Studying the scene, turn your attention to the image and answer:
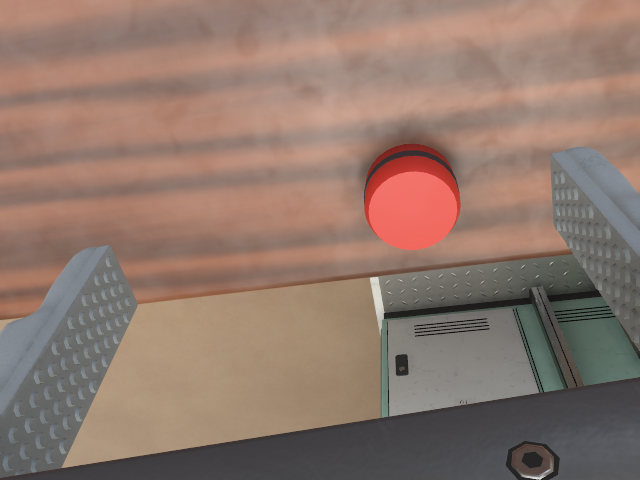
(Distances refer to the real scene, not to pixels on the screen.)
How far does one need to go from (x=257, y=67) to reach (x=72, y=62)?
146 mm

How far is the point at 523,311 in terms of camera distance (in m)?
1.220

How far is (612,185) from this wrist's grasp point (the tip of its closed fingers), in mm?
66

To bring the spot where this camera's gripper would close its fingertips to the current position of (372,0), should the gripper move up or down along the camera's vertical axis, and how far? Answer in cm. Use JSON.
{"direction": "up", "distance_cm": 16.9}

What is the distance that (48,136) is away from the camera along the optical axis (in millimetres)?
500

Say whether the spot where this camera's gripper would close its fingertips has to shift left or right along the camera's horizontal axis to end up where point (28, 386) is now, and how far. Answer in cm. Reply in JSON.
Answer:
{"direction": "left", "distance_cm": 5.7}

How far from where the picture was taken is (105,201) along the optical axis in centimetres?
52.6

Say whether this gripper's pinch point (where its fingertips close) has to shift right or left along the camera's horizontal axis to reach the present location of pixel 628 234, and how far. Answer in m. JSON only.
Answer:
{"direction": "right", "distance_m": 0.052}

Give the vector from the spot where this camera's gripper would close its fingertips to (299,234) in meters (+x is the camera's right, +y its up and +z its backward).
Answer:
(-0.020, 0.003, -0.372)

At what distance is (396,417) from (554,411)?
0.016 meters

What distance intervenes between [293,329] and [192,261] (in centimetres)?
104.6

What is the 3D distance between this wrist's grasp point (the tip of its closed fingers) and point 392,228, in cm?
31.1

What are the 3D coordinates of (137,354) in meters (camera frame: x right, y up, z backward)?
(-0.506, -0.317, -1.663)

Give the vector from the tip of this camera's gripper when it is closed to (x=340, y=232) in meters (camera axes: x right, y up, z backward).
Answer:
(0.016, 0.005, -0.368)

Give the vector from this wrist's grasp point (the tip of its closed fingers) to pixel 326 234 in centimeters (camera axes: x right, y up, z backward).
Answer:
(0.4, 0.3, -37.0)

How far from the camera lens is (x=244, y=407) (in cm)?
172.7

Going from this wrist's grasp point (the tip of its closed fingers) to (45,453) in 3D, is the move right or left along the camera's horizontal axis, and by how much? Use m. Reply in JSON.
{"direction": "left", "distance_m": 0.054}

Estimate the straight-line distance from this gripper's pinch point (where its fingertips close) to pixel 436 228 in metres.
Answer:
0.316

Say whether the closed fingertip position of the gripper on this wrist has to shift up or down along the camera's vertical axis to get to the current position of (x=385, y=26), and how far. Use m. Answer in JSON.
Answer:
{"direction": "up", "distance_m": 0.153}

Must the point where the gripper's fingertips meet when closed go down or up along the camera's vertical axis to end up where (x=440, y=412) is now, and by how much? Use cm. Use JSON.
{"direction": "down", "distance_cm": 2.0}
